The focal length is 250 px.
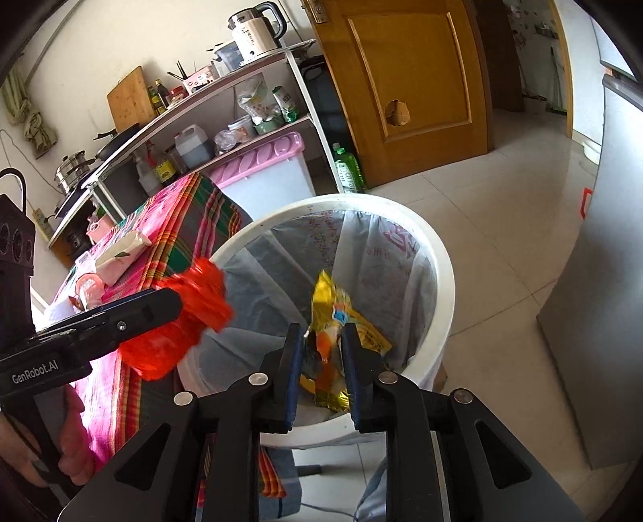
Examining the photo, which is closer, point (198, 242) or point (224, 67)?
point (198, 242)

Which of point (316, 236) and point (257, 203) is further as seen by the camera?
point (257, 203)

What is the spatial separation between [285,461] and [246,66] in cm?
98.6

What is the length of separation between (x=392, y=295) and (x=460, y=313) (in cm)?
44.3

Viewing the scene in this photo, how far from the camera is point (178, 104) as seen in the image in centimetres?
60.9

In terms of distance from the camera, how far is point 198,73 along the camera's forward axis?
67.9 cm

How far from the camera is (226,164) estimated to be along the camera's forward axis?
3.565 feet

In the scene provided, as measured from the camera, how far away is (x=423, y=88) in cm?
76.5

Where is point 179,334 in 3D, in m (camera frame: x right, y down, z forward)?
(-0.080, 0.036, 0.121)

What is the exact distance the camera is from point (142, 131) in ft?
2.090

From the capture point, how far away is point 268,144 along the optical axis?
1.059 metres

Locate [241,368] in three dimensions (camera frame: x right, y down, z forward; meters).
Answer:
(-0.086, 0.107, 0.246)

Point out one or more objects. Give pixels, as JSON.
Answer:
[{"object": "yellow snack wrapper", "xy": [331, 317]}]

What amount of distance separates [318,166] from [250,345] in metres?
1.205

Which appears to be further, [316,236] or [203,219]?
[203,219]

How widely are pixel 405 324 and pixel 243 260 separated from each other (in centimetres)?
18.9

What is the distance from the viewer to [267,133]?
1008 mm

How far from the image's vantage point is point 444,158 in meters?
1.004
